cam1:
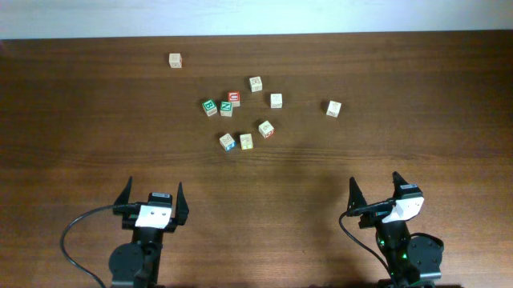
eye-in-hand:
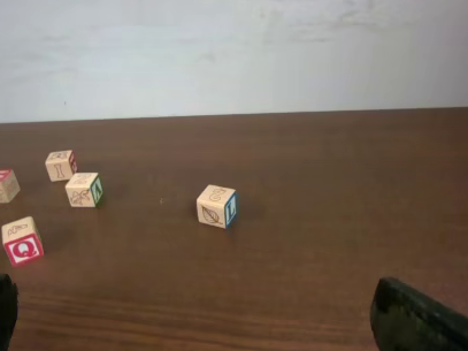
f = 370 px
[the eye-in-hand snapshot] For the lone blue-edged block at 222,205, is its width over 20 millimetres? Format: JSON {"answer": true}
